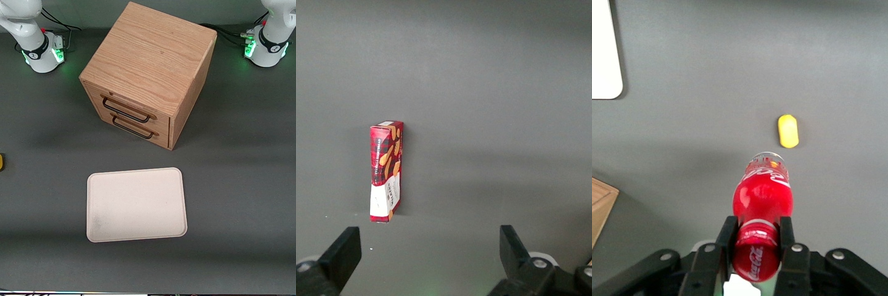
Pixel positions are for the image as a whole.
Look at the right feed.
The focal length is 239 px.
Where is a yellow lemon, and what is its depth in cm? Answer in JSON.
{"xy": [787, 130], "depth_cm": 55.3}
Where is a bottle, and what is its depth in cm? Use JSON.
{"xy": [763, 197], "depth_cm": 16.6}
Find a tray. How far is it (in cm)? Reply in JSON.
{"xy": [594, 52], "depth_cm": 52.6}
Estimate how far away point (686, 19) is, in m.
0.519
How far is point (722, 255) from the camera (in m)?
0.111
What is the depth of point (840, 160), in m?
0.628
